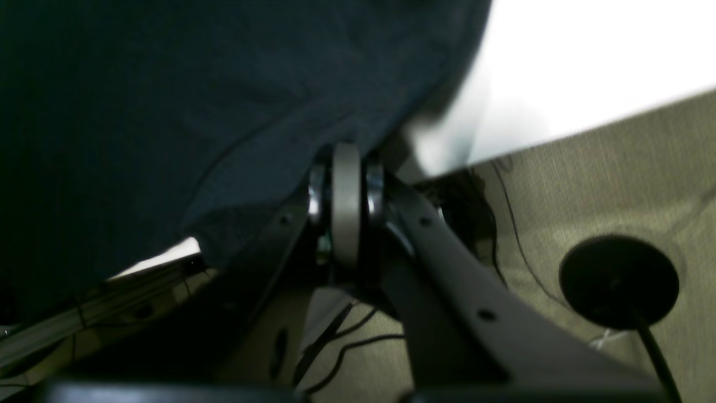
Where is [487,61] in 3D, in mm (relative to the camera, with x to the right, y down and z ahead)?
(52, -57, 132)

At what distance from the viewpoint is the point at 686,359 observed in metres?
0.72

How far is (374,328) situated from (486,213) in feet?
1.73

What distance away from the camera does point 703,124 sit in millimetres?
617

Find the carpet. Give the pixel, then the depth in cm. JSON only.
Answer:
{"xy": [626, 178], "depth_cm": 69.0}

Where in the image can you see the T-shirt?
[180, 102]

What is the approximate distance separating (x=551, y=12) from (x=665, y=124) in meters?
0.75

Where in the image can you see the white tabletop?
(595,60)

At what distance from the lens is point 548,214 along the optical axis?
771 mm

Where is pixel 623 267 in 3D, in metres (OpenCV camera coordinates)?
(0.578, 0.144, 0.710)

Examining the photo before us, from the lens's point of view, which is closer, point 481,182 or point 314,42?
point 314,42

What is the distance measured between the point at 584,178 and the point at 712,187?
0.21 m

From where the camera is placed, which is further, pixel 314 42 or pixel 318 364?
pixel 318 364

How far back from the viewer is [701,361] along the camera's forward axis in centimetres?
70.7

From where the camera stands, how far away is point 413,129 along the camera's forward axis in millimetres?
144

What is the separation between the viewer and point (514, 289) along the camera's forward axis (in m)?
0.84

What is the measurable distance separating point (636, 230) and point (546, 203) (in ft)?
0.59

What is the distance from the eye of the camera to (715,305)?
67.4 centimetres

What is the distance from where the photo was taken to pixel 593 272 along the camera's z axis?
2.420 ft

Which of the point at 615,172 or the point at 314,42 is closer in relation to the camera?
the point at 314,42
